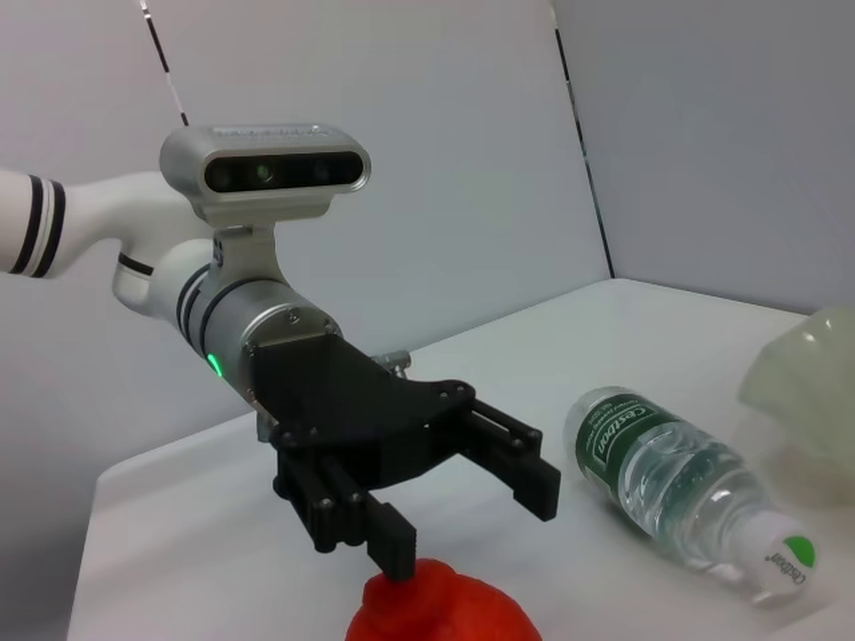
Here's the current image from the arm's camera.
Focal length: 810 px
(1) If each were laid down on its own shelf, which would need the longer shelf, the white cap at 772,548 or the bottle at 677,481?
Solution: the bottle
(2) Would turning the camera right swing it toward or away from the bottle at 677,481?
Solution: toward
(3) Which word should not go in the gap of 'in real life, the bottle at 677,481 is ___ than the white cap at 772,548', bigger or smaller?
Solution: smaller
